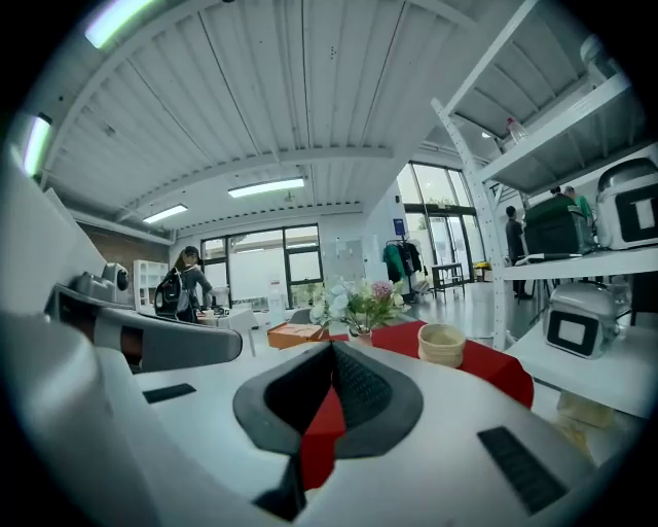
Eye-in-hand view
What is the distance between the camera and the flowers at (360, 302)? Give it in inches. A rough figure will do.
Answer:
About 18 inches from the camera.
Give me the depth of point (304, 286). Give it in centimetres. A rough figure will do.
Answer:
Depth: 361 centimetres.
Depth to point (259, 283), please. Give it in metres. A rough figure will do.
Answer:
3.51 metres from the camera.
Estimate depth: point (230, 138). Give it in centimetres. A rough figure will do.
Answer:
Approximately 138 centimetres.
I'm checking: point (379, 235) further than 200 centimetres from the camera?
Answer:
yes
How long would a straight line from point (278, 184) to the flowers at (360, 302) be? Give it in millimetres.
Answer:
Roughly 2177 millimetres.
